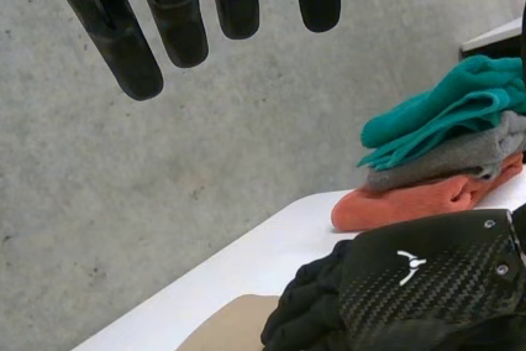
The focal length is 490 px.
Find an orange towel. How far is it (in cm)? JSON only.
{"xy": [363, 209], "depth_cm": 66.4}
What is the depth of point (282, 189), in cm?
97.0
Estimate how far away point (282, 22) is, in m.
1.00
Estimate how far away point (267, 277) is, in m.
0.64
